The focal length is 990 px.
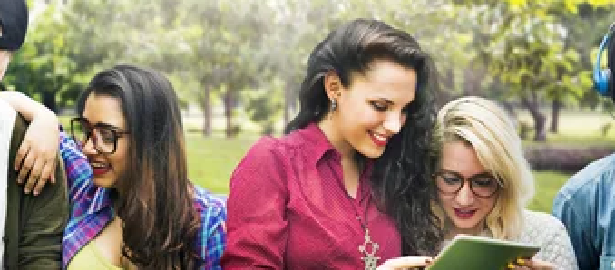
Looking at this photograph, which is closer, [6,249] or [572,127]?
[6,249]

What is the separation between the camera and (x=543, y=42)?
1651cm

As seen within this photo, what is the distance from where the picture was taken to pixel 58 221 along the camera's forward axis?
105 inches

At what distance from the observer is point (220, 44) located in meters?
17.8

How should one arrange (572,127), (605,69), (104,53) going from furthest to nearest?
(572,127) → (104,53) → (605,69)

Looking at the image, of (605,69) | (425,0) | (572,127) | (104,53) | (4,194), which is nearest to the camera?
(4,194)

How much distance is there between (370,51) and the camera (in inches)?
102

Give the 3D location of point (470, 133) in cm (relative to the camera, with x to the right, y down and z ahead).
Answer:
(47, -1, 287)

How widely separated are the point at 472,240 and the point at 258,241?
541 millimetres

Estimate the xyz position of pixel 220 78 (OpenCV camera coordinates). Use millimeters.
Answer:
(-1790, -1156, 20224)

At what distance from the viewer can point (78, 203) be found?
9.52 feet

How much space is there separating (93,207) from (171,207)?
0.23m

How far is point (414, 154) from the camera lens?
279 centimetres

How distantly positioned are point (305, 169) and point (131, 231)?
0.55 m

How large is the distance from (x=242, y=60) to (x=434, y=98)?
15.4 meters

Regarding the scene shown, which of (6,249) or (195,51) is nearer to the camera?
(6,249)

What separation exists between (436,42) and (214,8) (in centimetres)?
399

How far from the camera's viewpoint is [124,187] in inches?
113

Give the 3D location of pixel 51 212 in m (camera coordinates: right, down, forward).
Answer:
(-0.69, 0.21, 2.64)

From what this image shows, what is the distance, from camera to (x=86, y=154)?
2863 mm

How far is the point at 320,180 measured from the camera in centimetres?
263

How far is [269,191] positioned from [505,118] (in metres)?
0.84

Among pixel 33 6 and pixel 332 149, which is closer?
pixel 332 149
